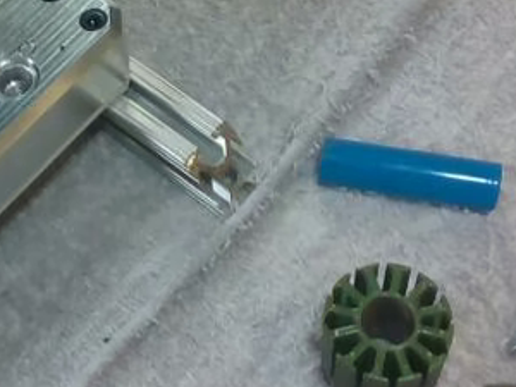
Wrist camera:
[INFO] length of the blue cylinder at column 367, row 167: 6.4 cm
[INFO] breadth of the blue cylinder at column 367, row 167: 1.8 cm
